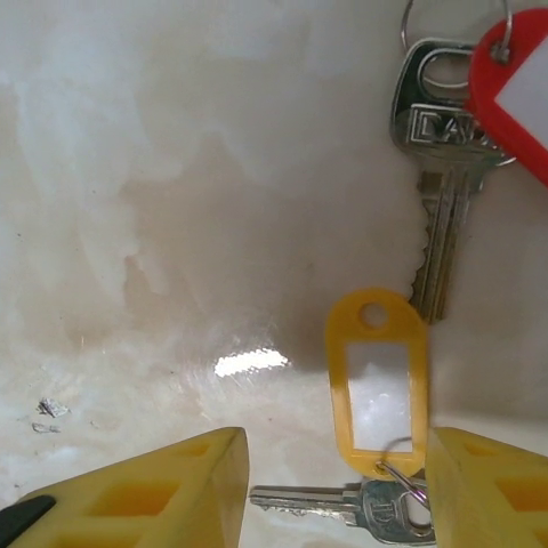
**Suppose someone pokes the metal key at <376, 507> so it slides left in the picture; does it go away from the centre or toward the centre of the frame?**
toward the centre

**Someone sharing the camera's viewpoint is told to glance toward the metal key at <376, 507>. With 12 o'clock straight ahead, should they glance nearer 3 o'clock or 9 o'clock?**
3 o'clock

